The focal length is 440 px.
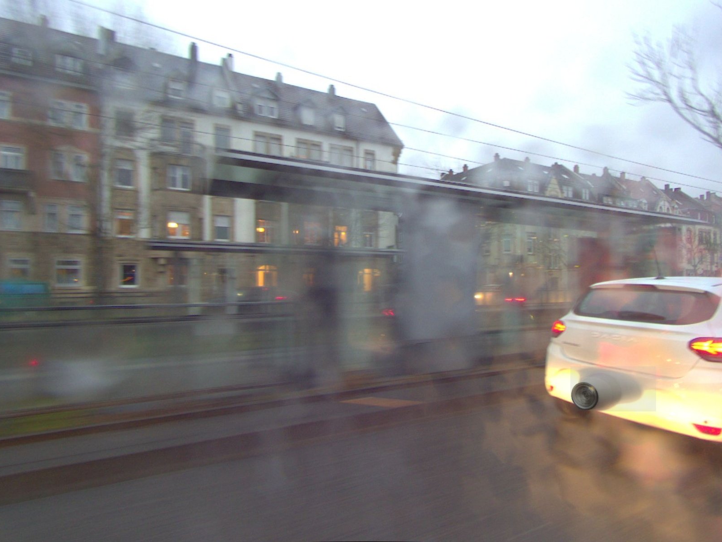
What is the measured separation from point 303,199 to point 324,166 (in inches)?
16.9

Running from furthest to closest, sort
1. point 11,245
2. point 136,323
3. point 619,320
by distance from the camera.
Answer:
point 11,245 → point 136,323 → point 619,320

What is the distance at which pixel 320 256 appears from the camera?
557 cm

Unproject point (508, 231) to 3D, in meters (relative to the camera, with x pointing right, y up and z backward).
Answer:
(2.17, 0.57, -6.52)

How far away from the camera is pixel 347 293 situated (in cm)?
546

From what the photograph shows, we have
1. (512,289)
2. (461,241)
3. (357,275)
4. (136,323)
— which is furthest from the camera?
(136,323)

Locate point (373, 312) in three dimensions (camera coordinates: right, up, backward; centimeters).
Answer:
(16, -50, -558)

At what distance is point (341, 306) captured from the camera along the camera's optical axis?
18.1ft

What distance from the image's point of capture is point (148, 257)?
3349 centimetres

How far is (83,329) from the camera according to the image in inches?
469

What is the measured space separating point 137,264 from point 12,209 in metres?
8.09

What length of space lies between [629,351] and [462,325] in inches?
111

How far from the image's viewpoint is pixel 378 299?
640 centimetres

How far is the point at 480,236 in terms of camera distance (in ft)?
19.9

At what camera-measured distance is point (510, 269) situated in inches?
261

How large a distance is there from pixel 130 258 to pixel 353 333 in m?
32.3

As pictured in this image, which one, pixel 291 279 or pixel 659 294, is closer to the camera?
pixel 659 294

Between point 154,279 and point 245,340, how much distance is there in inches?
1275

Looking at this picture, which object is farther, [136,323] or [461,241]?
[136,323]

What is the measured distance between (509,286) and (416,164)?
233 cm

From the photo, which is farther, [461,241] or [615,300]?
[461,241]

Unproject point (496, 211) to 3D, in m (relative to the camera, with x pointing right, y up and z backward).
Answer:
(1.86, 0.79, -6.09)

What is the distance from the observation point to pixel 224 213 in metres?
36.4
